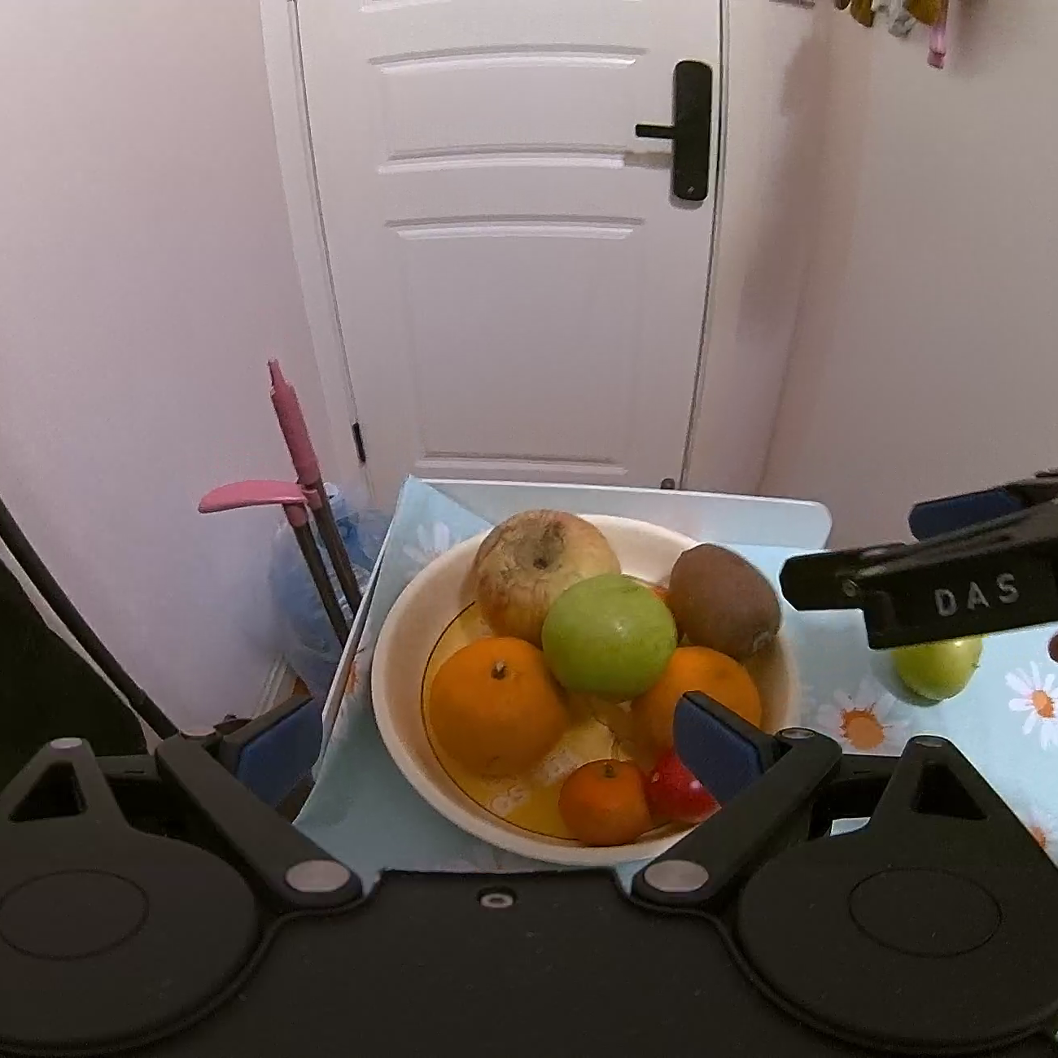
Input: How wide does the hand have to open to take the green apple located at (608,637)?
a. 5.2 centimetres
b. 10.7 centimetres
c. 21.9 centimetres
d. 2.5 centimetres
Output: a. 5.2 centimetres
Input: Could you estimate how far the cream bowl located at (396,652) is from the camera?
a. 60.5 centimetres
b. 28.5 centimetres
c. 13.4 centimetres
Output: b. 28.5 centimetres
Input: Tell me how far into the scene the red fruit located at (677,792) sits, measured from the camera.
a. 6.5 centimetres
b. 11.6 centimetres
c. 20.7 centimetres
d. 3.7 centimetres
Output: c. 20.7 centimetres
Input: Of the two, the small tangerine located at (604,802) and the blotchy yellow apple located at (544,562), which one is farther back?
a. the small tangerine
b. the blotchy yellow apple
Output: b. the blotchy yellow apple
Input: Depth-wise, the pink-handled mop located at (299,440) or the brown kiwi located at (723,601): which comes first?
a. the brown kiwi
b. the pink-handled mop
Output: a. the brown kiwi
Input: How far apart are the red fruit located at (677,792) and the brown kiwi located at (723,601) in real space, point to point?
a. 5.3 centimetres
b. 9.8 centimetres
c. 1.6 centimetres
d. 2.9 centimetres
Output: b. 9.8 centimetres
